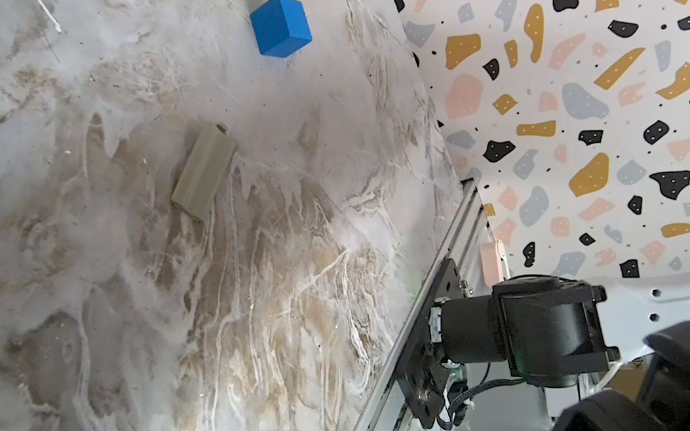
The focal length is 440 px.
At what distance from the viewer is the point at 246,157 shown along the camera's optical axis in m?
0.298

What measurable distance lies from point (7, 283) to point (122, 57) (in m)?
0.127

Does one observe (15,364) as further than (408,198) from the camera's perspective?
No

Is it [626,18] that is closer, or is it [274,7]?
[274,7]

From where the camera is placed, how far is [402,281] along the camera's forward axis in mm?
448

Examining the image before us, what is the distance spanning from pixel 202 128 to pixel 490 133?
53.7cm

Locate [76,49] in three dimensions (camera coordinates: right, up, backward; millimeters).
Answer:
(-135, 77, -211)

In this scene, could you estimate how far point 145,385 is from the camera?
7.90 inches

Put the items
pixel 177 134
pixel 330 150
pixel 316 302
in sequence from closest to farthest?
pixel 177 134, pixel 316 302, pixel 330 150

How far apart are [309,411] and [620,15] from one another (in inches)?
23.28

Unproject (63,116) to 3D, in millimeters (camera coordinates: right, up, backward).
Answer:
(-133, 43, -198)

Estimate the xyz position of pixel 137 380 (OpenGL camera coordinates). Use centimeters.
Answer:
(-10.0, -7.4, -19.8)

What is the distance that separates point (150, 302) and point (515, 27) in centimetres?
60.6

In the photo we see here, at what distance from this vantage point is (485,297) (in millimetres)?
450

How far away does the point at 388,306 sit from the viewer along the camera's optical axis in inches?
16.32

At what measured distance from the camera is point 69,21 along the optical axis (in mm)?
212

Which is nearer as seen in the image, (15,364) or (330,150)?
(15,364)

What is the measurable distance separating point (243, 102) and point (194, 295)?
0.448ft

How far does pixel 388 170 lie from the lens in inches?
18.87

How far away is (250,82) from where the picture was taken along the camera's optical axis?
319mm

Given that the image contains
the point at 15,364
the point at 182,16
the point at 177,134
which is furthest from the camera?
the point at 182,16

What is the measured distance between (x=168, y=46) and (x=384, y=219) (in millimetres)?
256

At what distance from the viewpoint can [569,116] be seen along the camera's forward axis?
2.177ft
